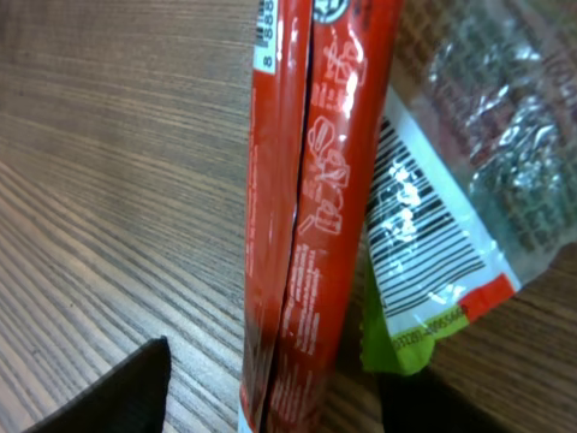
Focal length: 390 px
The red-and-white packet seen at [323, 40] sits 72 millimeters from the gripper's fingertips.
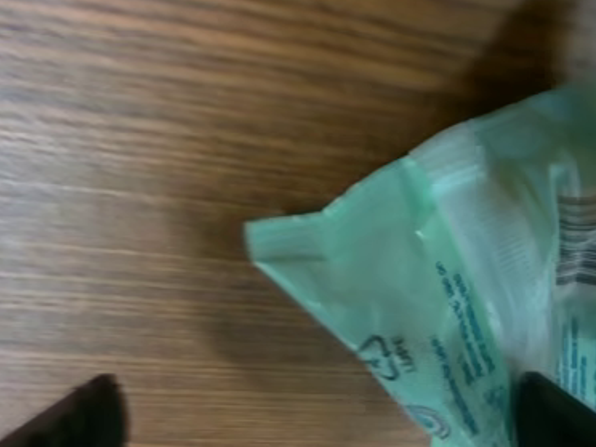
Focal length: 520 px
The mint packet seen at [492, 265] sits 40 millimeters from the gripper's fingertips.
